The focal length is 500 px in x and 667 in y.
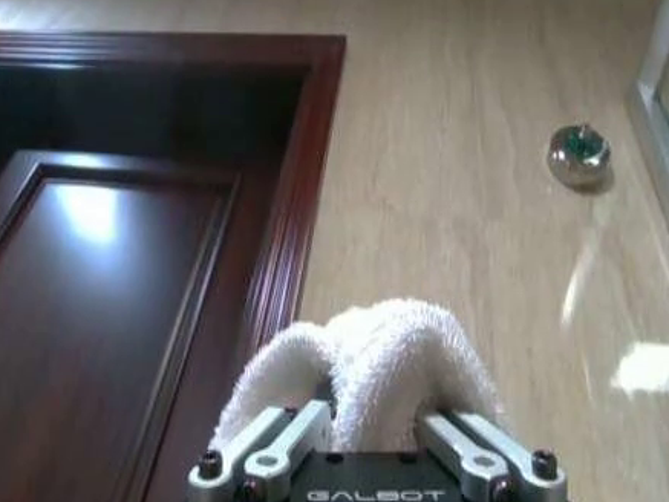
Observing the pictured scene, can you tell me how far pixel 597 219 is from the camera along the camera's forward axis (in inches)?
28.12

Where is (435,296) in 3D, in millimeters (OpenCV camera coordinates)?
(132, 44, 660)

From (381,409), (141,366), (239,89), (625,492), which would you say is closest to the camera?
(381,409)

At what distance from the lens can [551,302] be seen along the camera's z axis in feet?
2.107

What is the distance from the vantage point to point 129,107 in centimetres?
103.8

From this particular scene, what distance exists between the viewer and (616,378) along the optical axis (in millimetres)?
578

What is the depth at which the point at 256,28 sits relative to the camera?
1.077 meters

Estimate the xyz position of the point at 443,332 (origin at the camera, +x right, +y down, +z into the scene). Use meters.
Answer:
(0.039, 0.022, 0.180)

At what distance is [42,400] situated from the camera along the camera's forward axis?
72.9 cm

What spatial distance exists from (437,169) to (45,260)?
0.697 metres

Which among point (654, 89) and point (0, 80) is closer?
point (654, 89)

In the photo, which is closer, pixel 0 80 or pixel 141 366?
pixel 141 366

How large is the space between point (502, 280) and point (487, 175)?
6.51 inches

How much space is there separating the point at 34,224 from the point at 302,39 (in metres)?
0.581

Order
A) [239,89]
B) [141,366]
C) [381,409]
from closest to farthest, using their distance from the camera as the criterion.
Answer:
1. [381,409]
2. [141,366]
3. [239,89]

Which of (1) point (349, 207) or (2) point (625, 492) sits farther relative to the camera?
(1) point (349, 207)

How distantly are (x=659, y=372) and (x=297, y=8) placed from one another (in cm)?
86.9

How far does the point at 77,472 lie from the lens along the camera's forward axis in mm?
668

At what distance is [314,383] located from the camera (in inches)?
7.70

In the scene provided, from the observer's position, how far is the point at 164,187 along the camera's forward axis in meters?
0.976

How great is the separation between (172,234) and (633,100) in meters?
0.821

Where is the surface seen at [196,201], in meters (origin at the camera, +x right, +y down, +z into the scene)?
(-0.264, -0.072, 0.948)

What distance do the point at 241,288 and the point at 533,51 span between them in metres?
0.653
